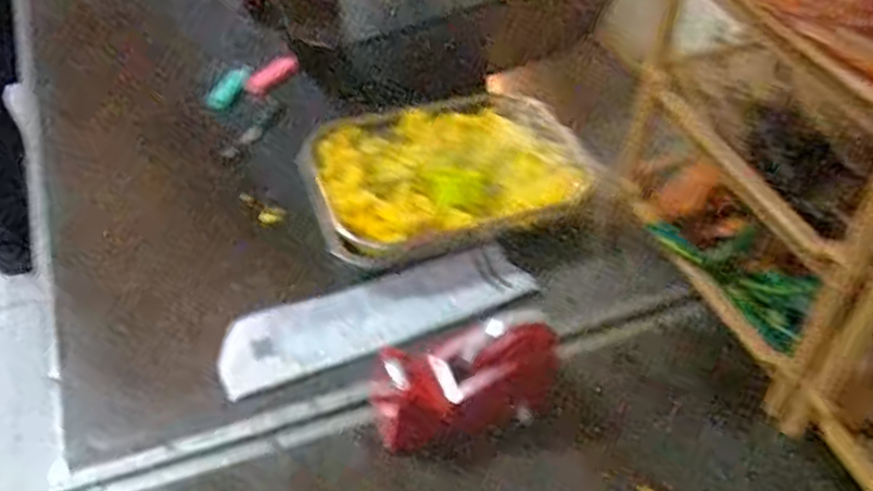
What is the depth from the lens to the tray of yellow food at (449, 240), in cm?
88.7
